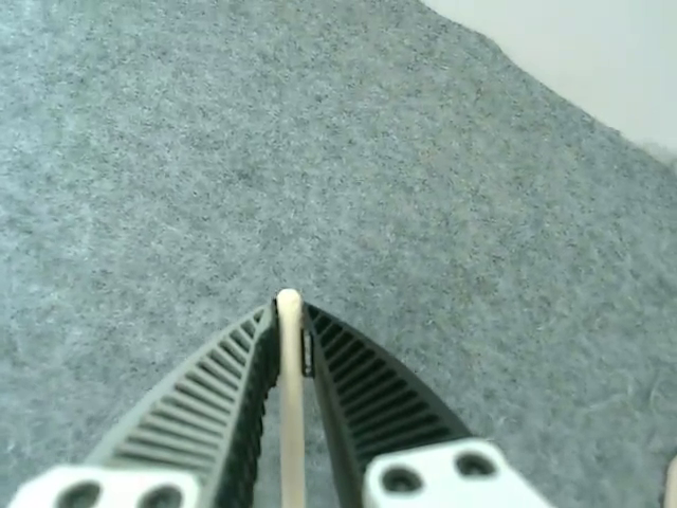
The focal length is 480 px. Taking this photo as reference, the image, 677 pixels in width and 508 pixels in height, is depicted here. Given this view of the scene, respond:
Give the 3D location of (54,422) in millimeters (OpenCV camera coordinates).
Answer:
(-97, 57, 165)

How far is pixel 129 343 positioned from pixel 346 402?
0.395ft

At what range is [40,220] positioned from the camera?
0.194 metres

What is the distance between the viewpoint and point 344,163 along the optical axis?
0.243 metres

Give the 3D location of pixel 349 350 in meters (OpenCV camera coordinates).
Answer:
(0.003, 0.021, 0.109)

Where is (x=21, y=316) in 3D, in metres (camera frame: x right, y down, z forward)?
(-0.117, 0.022, 0.178)

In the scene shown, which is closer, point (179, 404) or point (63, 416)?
point (179, 404)

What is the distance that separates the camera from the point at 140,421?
3.45 inches

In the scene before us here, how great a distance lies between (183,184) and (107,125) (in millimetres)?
46

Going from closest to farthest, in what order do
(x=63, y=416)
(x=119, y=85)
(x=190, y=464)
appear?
(x=190, y=464), (x=63, y=416), (x=119, y=85)

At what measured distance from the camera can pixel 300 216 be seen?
0.736ft

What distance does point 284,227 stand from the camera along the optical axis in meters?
0.220

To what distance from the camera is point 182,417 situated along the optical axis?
89 millimetres

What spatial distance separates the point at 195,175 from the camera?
221mm

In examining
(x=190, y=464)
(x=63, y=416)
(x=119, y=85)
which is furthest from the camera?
(x=119, y=85)

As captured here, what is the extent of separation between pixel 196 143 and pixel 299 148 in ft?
0.164

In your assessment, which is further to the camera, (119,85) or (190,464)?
(119,85)

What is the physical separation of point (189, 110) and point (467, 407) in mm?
189

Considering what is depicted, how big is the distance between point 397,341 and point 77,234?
0.141 m

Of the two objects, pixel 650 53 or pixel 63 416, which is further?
pixel 650 53

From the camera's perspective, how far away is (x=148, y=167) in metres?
0.217

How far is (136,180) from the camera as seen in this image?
0.213 metres

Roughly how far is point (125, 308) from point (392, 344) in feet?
0.363
